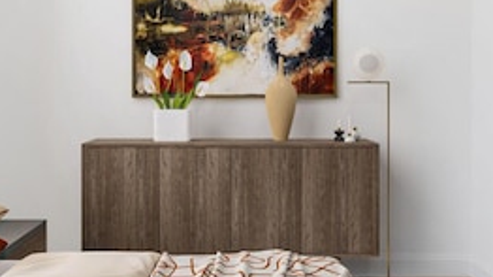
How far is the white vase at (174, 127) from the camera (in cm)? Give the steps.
Edge pixels: (152, 125), (190, 125)
Actual size ≈ 22.1 cm
Apparent size = 190 − 152 = 38 px
Focal length ≈ 720 px
Depth = focal length × actual size / apparent size = 720 × 22.1 / 38 = 418.7 cm
